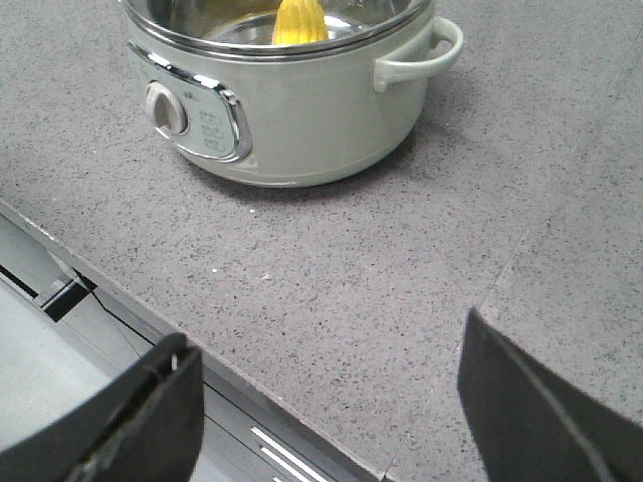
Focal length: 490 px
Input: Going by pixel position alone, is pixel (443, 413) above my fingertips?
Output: no
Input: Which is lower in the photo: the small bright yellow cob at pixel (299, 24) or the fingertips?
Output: the fingertips
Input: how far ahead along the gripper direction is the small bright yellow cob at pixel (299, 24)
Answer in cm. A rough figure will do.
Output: 35
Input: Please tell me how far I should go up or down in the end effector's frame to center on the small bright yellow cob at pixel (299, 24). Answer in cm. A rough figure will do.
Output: 9 up
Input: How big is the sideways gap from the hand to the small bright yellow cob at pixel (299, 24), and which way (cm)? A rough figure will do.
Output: 2 left
